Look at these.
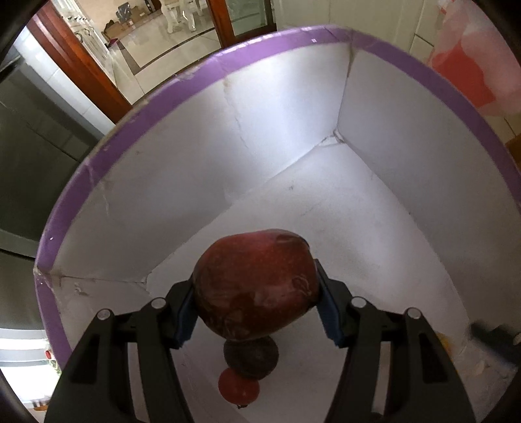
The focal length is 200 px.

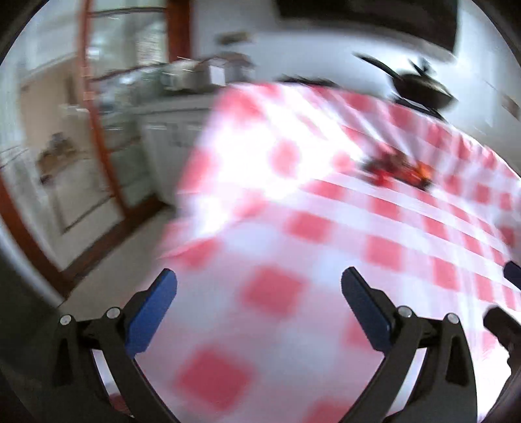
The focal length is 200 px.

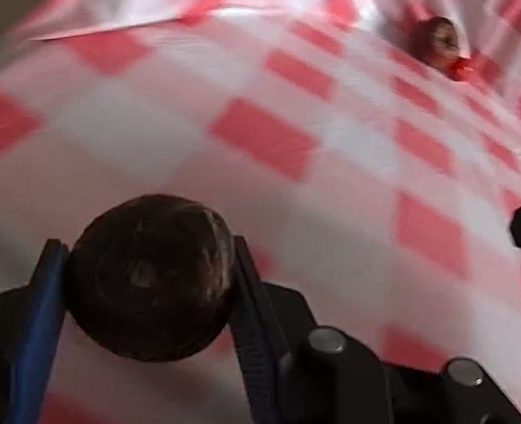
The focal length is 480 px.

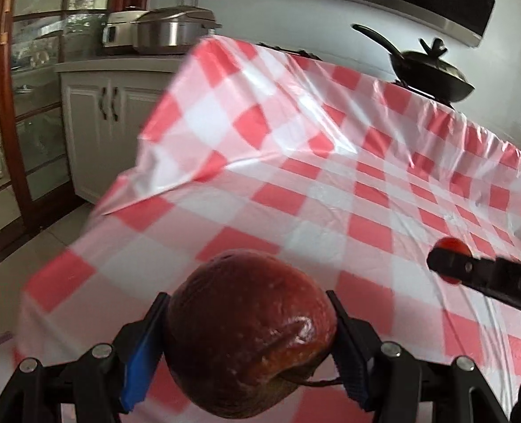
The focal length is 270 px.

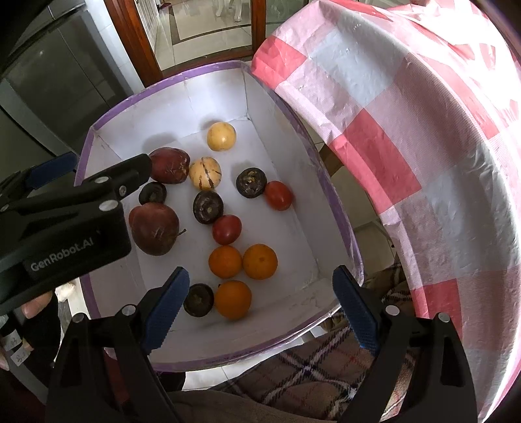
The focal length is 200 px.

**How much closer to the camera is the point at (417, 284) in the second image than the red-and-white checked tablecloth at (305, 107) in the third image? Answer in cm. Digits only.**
12.7

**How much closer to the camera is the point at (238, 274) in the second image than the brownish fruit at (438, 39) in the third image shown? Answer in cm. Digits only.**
32.9

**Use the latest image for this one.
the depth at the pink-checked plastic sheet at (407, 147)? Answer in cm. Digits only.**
8.2

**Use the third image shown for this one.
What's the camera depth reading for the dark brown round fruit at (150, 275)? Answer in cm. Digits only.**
10.0

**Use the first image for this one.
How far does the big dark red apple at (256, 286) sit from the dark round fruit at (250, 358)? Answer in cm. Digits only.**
7.8

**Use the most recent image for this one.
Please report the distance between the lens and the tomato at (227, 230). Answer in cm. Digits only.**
23.6

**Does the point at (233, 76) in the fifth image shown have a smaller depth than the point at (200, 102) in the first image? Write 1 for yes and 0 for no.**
0

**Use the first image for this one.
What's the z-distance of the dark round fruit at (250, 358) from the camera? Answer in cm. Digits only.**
10.9

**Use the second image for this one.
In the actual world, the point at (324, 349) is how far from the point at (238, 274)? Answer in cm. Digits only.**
12.1

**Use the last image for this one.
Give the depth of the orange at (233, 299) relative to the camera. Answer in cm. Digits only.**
20.8

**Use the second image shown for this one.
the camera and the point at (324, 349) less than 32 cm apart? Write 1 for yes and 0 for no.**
1

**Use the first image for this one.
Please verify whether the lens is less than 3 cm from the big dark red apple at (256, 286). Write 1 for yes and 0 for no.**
0

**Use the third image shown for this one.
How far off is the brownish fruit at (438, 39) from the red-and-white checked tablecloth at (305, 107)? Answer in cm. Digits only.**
33.6

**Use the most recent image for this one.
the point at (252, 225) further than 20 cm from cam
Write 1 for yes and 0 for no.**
1

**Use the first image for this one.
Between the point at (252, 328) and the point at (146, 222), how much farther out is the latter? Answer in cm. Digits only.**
4.9

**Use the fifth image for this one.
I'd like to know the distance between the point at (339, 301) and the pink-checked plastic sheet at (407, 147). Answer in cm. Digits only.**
9.2

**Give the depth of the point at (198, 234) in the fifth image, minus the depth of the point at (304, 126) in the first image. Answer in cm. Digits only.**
11.9

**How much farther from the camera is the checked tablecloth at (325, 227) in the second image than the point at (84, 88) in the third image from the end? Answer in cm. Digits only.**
5.1

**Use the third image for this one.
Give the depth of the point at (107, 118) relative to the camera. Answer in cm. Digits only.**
21.1

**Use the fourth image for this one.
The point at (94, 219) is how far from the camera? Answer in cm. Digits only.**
23.1

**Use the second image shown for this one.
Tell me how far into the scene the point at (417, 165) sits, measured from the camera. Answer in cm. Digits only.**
37.2

